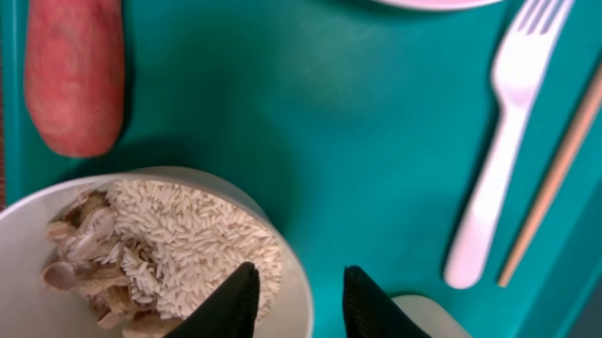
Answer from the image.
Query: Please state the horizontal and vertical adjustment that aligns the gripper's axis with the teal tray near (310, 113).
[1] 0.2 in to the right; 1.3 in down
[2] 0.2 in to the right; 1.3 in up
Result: [2] 0.2 in to the right; 1.3 in up
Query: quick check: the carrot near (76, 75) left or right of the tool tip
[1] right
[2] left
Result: [2] left
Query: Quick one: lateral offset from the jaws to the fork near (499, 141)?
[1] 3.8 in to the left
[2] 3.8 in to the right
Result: [2] 3.8 in to the right
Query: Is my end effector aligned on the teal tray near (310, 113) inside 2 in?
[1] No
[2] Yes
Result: [2] Yes
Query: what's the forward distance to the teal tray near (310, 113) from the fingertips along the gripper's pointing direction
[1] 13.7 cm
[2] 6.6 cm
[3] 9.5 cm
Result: [2] 6.6 cm
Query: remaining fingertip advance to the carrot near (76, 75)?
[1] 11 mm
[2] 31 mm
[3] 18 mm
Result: [2] 31 mm
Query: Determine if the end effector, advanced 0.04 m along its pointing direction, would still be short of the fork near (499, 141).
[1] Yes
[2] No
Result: [1] Yes
